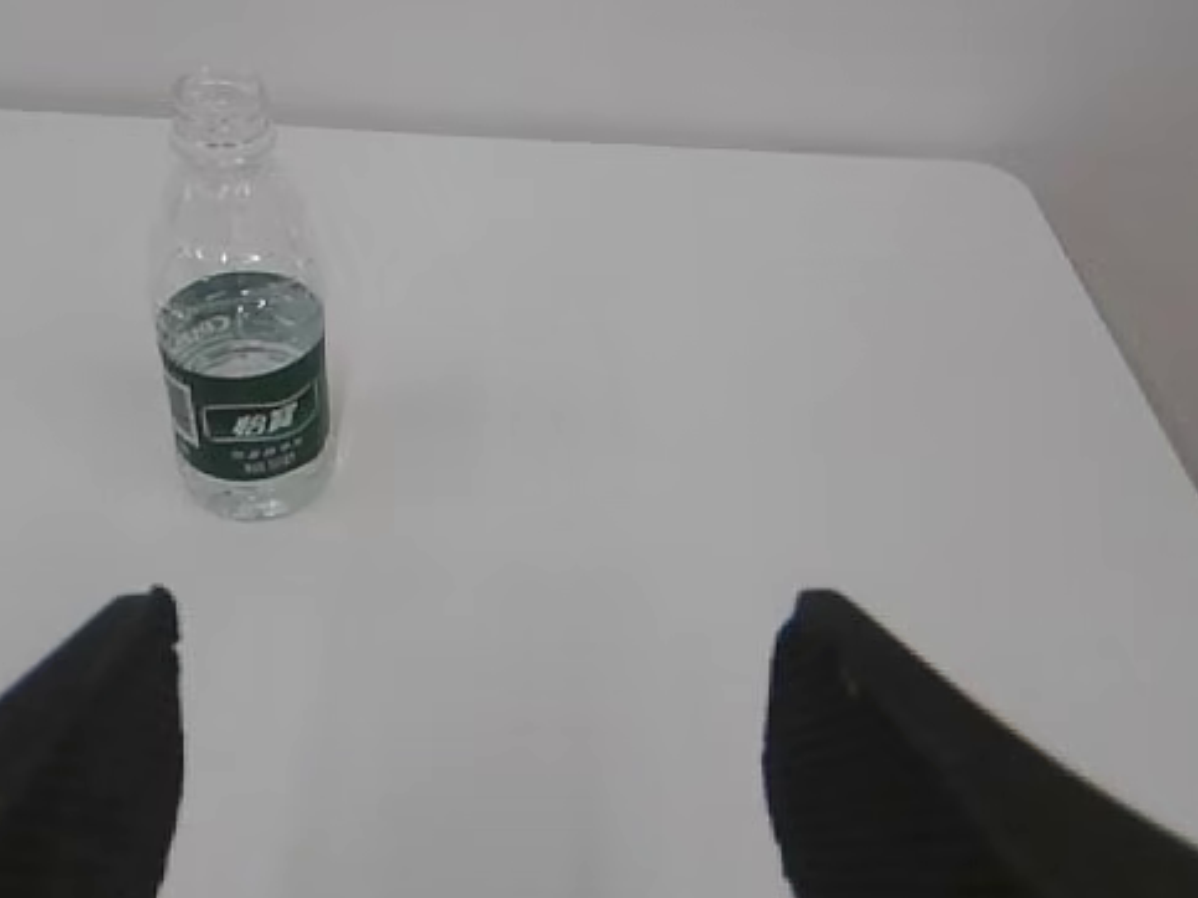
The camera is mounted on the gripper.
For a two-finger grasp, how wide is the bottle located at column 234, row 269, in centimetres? About 5.6 cm.
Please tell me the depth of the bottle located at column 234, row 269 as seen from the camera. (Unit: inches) About 16.0 in.
